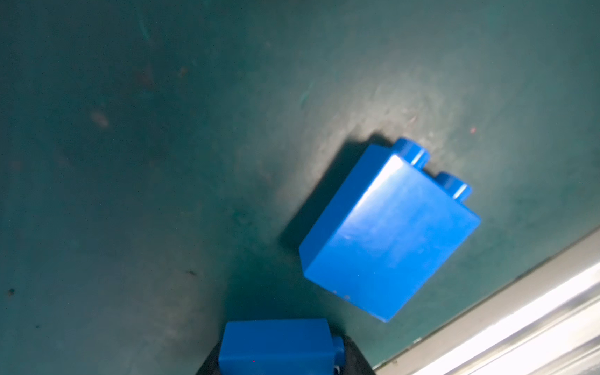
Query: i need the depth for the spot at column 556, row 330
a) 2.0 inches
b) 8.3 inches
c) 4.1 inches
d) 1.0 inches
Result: c) 4.1 inches
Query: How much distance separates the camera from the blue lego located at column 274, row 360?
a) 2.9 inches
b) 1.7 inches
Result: a) 2.9 inches
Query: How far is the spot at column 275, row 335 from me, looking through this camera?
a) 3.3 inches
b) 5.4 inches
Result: a) 3.3 inches
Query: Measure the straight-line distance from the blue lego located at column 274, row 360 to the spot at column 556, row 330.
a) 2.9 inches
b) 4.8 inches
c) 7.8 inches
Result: b) 4.8 inches
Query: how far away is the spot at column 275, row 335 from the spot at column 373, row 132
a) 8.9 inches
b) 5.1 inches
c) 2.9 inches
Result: c) 2.9 inches
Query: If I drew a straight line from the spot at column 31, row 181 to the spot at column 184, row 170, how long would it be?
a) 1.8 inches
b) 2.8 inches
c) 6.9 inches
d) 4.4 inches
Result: a) 1.8 inches
